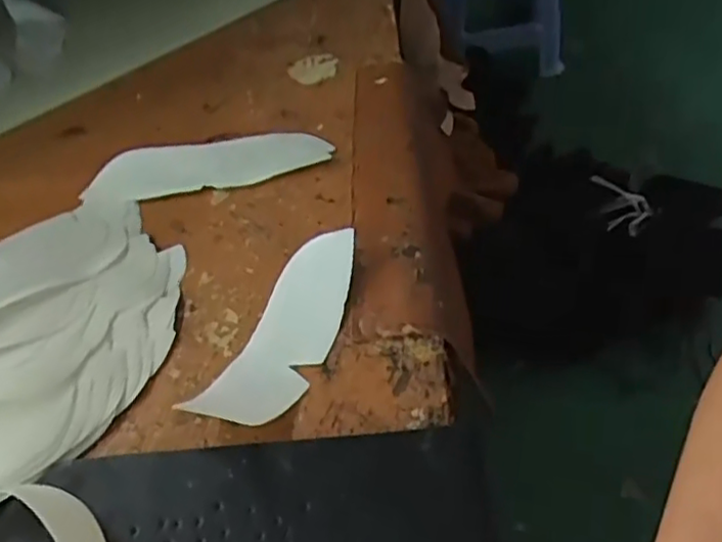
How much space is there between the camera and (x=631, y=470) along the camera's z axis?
1007mm

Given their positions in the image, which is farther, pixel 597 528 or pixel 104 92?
pixel 597 528

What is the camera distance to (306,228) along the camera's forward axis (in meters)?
0.531

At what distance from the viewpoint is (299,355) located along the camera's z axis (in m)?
0.442

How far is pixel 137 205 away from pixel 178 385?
0.619 ft

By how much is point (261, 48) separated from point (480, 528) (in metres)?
0.546

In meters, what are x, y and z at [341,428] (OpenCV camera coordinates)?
(-0.012, 0.096, 0.408)

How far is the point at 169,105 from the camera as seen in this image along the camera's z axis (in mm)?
661

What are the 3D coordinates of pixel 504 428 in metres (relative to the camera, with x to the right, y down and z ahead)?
(0.220, 0.241, 1.028)

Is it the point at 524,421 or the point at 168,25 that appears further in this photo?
the point at 524,421

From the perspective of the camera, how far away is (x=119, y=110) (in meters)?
0.663

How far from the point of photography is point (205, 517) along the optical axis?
0.362 m

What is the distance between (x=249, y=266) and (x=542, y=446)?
26.86 inches

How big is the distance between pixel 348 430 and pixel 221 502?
85 millimetres

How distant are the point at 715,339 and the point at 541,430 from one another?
398 millimetres

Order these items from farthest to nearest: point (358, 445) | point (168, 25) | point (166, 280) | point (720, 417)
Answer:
point (168, 25)
point (166, 280)
point (358, 445)
point (720, 417)

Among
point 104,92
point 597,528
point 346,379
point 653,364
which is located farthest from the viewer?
point 653,364

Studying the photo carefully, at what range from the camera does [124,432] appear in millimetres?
425

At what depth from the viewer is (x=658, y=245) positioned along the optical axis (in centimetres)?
119.5

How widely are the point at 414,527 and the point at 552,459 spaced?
0.740 metres

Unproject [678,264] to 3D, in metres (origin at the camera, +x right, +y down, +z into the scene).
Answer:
(0.560, -0.012, 1.188)

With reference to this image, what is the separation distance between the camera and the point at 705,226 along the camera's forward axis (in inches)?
48.00
